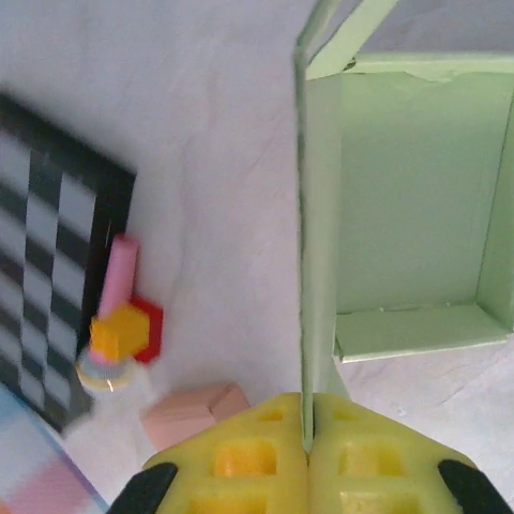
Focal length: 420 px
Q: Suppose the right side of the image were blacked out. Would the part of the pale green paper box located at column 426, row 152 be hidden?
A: Yes
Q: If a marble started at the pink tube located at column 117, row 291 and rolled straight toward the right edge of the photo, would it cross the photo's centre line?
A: Yes
